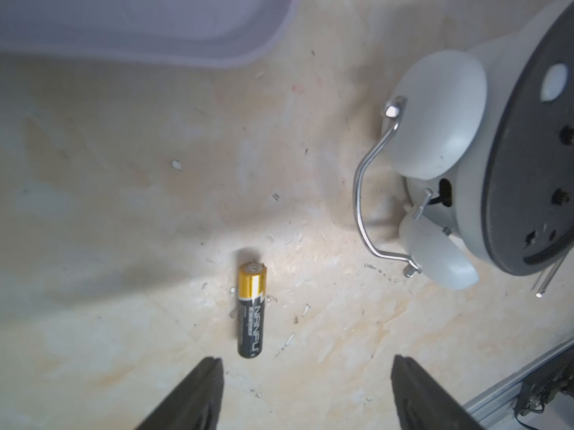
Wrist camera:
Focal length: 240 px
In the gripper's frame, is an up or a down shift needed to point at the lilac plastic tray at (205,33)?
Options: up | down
up
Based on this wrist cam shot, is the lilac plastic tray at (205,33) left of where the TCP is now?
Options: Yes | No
Yes
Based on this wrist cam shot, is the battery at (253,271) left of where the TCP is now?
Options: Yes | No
Yes
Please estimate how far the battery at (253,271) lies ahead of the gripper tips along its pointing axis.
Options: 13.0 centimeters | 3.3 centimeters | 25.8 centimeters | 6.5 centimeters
3.3 centimeters
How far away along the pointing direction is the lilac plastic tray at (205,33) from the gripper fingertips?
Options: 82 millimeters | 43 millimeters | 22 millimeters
43 millimeters
